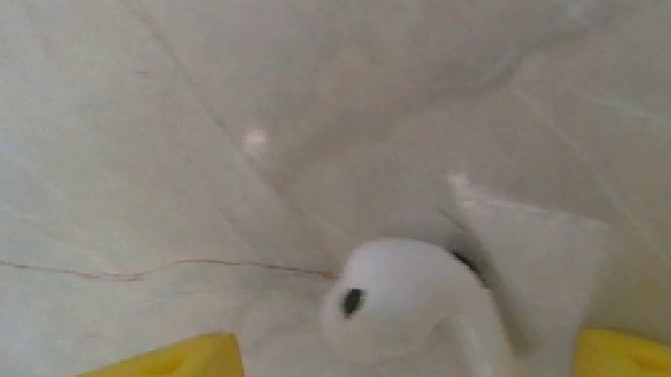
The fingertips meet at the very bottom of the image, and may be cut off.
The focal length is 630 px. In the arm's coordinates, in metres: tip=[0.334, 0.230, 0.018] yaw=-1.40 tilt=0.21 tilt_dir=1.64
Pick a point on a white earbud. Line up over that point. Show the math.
White earbud: pixel (406, 300)
Going straight down, the gripper lands at: (413, 334)
Offset right in the image ≈ 0.000 m
Offset up in the image ≈ 0.013 m
Image right, in the arm's axes = (cos(yaw), sin(yaw)) = (cos(-1.40), sin(-1.40)) = (0.170, -0.985)
Image up, in the arm's axes = (-sin(yaw), cos(yaw)) = (0.985, 0.170)
Move = offset right × image right + offset up × image up = 0.000 × (0.170, -0.985) + 0.013 × (0.985, 0.170) = (0.013, 0.002) m
Target = tip + move = (0.334, 0.230) + (0.013, 0.002) = (0.347, 0.232) m
Length of the move = √(0.013² + 0.002²) = 0.013 m
Lined up before the move (within 0.02 m)? 0.013 < 0.02, so yes
